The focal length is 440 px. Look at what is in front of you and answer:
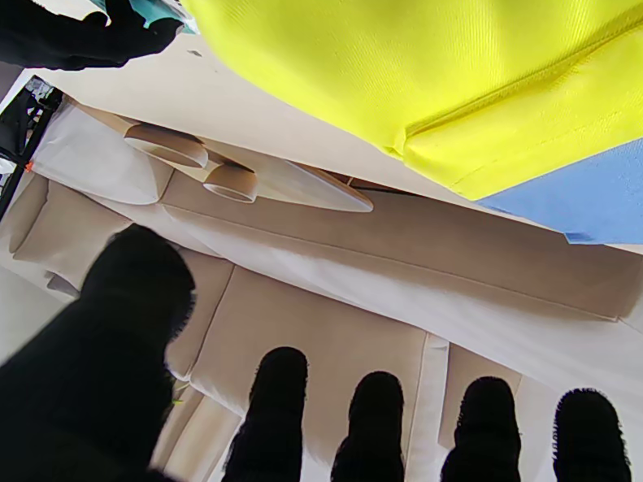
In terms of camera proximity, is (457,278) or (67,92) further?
(67,92)

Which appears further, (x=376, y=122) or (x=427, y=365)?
(x=427, y=365)

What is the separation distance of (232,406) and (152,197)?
493mm

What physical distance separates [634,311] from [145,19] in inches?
22.48

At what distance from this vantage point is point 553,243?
540 millimetres

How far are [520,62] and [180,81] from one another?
50.6 centimetres

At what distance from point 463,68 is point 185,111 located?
0.60m

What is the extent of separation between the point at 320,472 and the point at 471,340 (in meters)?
0.26

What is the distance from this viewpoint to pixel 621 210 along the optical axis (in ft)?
0.88

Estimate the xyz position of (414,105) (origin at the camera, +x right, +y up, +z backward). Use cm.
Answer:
(5.2, 7.5, -24.5)

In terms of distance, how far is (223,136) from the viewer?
0.77 metres

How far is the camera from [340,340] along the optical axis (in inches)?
25.26

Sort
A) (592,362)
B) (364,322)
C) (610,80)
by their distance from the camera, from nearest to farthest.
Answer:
1. (610,80)
2. (592,362)
3. (364,322)

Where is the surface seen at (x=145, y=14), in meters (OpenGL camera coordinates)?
(-0.132, 0.172, -0.363)

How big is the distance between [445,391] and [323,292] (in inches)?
9.62

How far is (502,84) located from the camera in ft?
0.70

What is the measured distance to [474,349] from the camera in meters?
0.54

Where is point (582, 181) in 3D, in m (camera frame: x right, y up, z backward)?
(0.161, 0.037, -0.259)

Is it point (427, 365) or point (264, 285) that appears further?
point (264, 285)

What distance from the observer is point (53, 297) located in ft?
3.25

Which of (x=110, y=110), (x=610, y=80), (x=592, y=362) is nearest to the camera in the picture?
(x=610, y=80)

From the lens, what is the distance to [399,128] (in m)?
0.27

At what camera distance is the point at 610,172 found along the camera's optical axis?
0.24 metres
